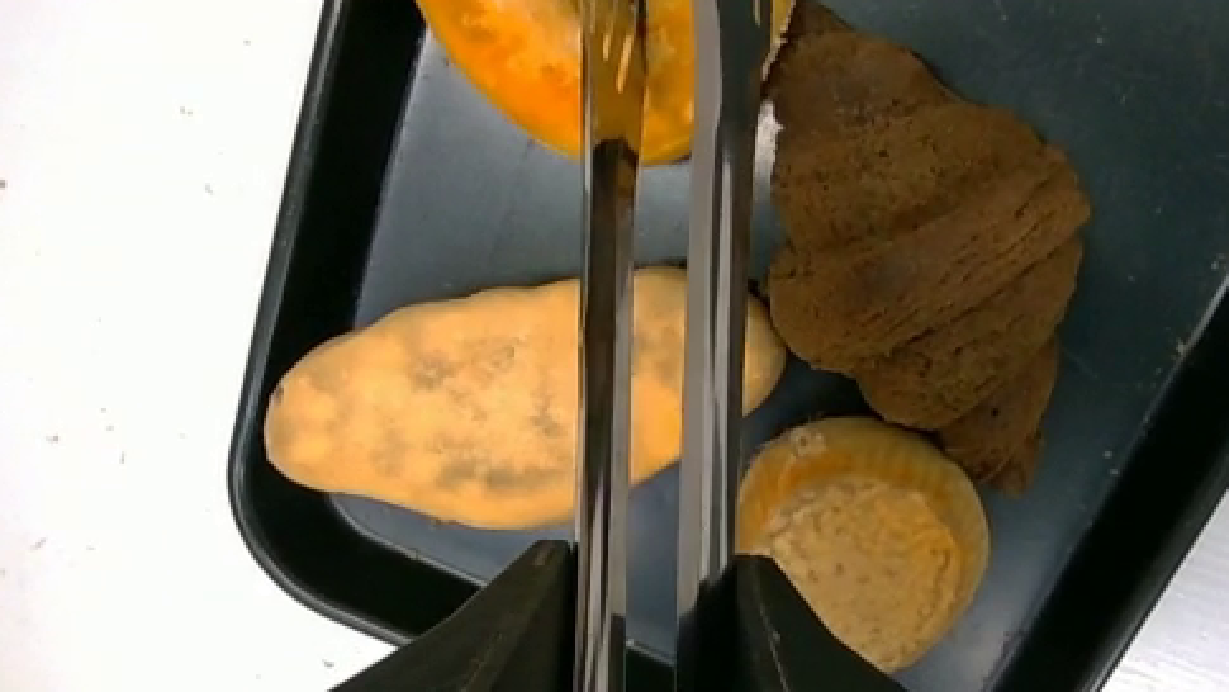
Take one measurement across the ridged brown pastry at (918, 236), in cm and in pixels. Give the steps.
Physical span ≈ 6.4 cm
Edge pixels: (835, 370), (997, 110)
Apparent span = √((997 - 835)² + (370 - 110)²) = 306 px
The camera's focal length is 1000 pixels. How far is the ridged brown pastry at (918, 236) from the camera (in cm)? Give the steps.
Depth = focal length · physical span / apparent span = 1000 · 6.4 / 306 = 20.9 cm
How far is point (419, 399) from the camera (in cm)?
23.8
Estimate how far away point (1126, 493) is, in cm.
25.5
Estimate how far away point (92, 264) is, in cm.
28.6
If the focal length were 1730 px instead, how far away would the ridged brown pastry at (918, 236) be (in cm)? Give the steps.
Depth = focal length · physical span / apparent span = 1730 · 6.4 / 306 = 36.2 cm
